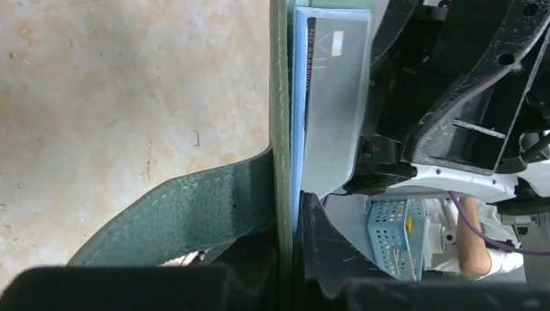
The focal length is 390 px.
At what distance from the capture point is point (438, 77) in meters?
0.232

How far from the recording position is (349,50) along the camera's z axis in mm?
171

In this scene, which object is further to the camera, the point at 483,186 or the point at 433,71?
the point at 483,186

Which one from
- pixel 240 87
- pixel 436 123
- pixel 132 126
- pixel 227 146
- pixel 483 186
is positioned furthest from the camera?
pixel 483 186

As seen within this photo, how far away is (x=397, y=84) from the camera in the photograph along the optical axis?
243 millimetres

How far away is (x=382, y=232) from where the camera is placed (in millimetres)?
826

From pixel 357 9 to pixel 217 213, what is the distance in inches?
4.43

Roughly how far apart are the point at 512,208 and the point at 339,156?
18.53 inches

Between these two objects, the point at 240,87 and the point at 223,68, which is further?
the point at 240,87

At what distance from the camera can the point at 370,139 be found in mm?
248

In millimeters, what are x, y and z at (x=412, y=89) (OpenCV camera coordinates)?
(87, -42, 239)

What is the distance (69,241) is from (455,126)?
0.234 m

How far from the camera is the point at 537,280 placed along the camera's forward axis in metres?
0.913

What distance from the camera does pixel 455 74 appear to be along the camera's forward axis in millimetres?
228

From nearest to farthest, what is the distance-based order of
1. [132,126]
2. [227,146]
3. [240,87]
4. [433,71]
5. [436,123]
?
1. [436,123]
2. [433,71]
3. [132,126]
4. [227,146]
5. [240,87]

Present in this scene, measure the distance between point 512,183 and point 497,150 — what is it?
1.178 ft

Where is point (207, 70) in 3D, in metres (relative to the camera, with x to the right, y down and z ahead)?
(-0.066, -0.083, 0.382)

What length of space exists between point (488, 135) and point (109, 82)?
250mm

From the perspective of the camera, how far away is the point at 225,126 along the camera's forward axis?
40.2 centimetres

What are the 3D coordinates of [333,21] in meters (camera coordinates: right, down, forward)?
(0.024, -0.055, 0.158)

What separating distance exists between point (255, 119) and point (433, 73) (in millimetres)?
256

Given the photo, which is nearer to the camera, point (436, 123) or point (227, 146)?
point (436, 123)

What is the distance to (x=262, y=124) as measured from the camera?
474 mm
